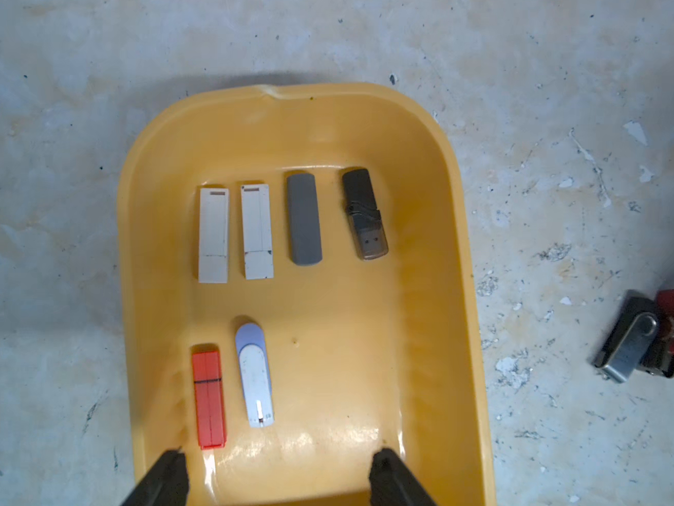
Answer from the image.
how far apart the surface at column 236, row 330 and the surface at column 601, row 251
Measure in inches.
10.1

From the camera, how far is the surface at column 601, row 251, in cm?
27.1

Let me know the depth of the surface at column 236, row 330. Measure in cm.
21.2

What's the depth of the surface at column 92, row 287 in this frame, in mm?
199

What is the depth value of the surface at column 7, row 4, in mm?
206

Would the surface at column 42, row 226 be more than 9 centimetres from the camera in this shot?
Yes.

